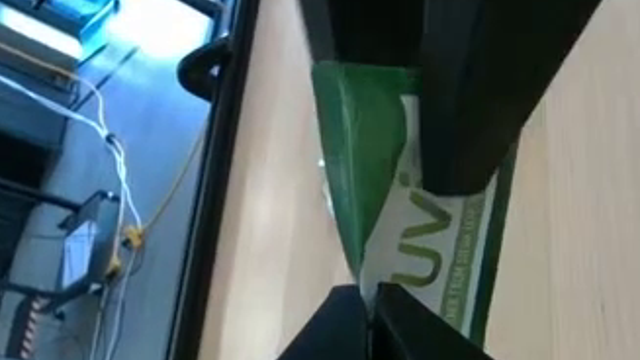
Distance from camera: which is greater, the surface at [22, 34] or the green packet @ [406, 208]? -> The surface at [22, 34] is the more distant one.
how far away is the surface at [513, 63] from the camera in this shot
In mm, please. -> Roughly 96 mm.
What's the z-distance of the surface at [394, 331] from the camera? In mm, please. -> About 86 mm.
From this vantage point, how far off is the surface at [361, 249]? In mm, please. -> I'd say 105 mm.
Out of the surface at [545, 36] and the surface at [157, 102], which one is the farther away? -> The surface at [157, 102] is the farther one.
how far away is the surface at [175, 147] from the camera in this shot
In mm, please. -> 2816 mm or so.
